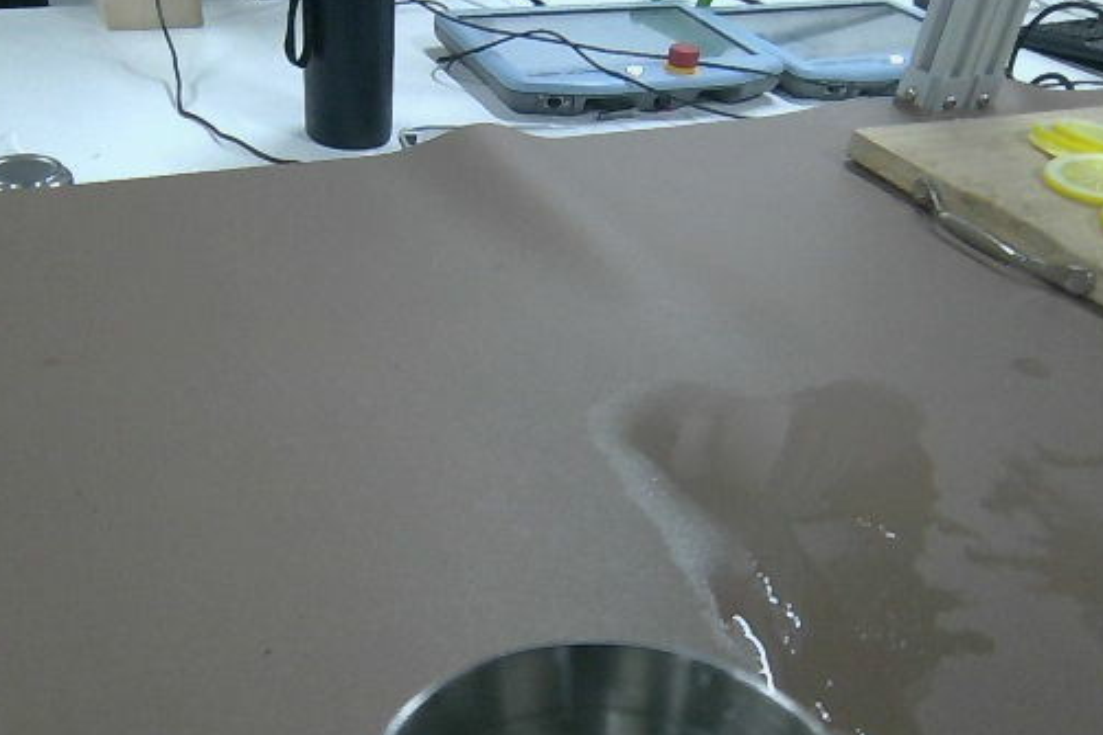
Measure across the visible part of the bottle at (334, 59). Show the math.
Real size ≈ 7.3 cm
Endpoints: (299, 59), (393, 59)
Size in pixels = 393 − 299 = 94 px
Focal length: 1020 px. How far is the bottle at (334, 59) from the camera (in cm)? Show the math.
Distance = focal length × real size ÷ size in pixels = 1020 × 7.3 ÷ 94 = 79.2 cm
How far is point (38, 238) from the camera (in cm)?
44.8
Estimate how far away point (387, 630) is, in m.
0.289
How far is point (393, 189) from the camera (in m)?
0.520
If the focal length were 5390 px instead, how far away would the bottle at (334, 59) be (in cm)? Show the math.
Distance = focal length × real size ÷ size in pixels = 5390 × 7.3 ÷ 94 = 418.6 cm
